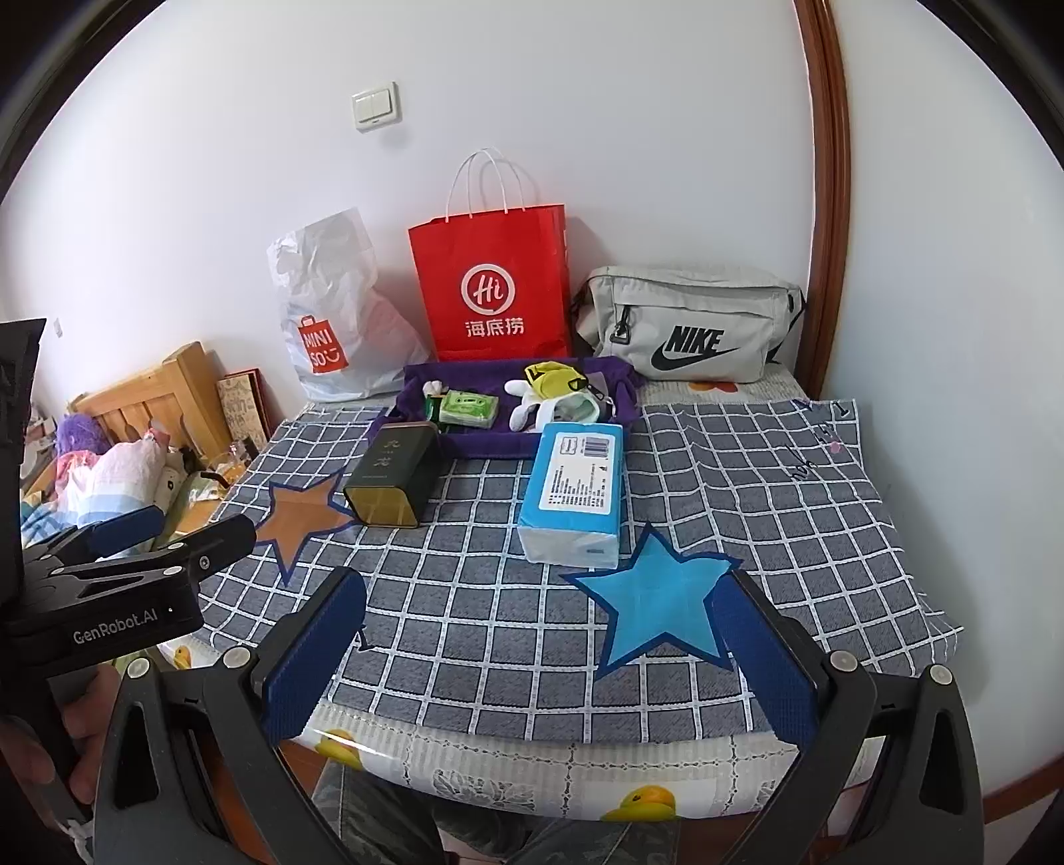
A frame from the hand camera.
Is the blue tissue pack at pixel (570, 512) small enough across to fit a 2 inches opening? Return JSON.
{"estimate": false}
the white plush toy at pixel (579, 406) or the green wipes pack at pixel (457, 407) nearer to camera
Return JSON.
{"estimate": "white plush toy"}
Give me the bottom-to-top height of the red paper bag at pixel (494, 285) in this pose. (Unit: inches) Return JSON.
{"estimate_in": 10}
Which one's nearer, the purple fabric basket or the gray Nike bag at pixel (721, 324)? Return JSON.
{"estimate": "gray Nike bag"}
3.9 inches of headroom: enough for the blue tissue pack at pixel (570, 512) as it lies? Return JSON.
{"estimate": true}
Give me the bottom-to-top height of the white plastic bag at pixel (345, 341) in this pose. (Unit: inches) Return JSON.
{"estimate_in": 12}
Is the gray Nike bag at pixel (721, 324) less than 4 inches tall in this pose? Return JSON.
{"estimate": false}
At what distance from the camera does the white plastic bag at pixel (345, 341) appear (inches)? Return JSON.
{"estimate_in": 23}
